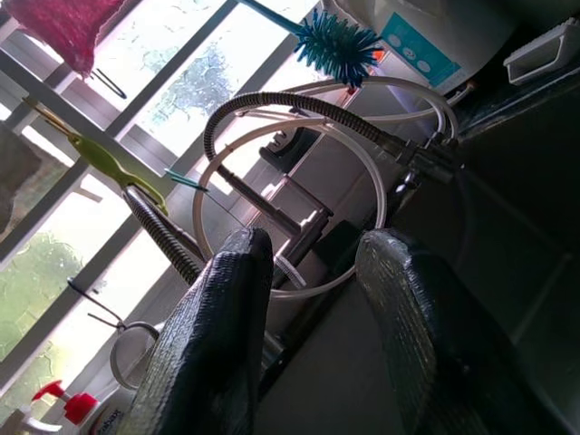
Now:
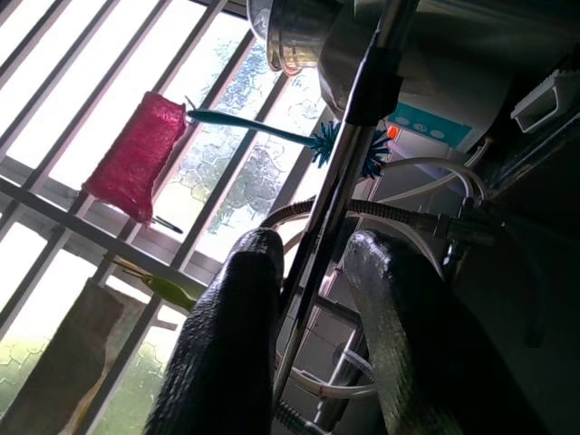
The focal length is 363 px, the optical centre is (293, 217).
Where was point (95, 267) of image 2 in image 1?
[9, 111]
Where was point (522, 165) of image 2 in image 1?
[496, 115]
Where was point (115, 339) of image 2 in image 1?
[26, 197]
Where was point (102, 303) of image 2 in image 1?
[14, 153]
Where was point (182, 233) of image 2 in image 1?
[125, 99]
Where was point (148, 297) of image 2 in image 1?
[72, 161]
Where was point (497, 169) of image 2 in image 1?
[470, 116]
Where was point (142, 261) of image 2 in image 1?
[72, 118]
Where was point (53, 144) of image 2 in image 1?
out of view
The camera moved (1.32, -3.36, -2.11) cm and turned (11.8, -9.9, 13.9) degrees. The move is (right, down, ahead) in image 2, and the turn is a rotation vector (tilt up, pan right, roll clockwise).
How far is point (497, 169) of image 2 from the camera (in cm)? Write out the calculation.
Same point in image 1: (470, 116)
Lens distortion: small
Without the rotation = (470, 116) rotated by (-11.8, 9.9, -13.9) degrees = (520, 138)
Disparity in y = 138 - 169 = -31 px
Pixels from centre = 138 - 217 = -79 px
Depth = (focal length * move down - pixels from centre * move ahead) / disparity = (363 * (-3.36) - (-79) * (-2.11)) / (-31) = (-1219.68 - 166.69) / (-31) = -1386.37 / (-31) = 44.7 cm
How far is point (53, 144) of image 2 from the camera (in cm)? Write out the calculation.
Same point in image 1: out of view, so can't triangulate
Depth ~ 69.2 cm
